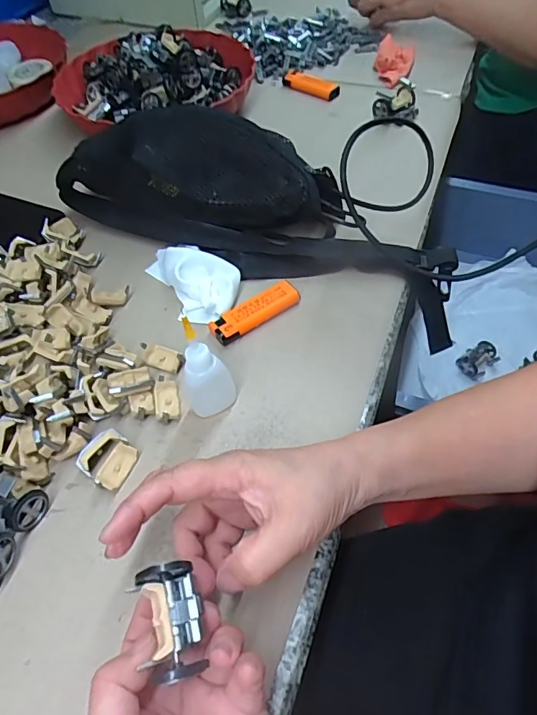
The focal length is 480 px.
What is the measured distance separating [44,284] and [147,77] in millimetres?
313

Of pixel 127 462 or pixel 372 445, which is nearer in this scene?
pixel 372 445

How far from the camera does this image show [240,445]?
345 millimetres

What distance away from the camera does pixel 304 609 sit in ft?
0.925

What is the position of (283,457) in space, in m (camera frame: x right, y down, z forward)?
(0.009, 0.056, 0.269)

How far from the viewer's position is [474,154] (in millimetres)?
783

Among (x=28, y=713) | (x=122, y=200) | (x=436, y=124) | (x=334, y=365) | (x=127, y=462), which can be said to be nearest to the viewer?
(x=28, y=713)

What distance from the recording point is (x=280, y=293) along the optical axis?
16.23 inches

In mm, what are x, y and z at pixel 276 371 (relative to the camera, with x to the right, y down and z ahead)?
(7, 11, 383)

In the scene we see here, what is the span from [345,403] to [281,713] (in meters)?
0.194

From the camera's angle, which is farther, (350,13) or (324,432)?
(350,13)

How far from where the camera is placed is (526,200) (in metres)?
0.709

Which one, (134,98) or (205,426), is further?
(134,98)

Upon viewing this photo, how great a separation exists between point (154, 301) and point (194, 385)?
0.447 feet

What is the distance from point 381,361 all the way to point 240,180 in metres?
0.205

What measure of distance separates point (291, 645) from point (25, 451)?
0.703 feet

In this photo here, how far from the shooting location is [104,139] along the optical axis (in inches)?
17.89

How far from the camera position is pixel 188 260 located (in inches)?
16.61

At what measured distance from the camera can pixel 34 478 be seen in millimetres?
328

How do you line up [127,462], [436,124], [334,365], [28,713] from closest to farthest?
[28,713] → [127,462] → [334,365] → [436,124]

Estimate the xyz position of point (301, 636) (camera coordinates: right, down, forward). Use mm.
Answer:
(19, 159, 274)

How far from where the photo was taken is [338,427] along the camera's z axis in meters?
0.350

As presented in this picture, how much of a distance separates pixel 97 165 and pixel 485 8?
1.843 feet
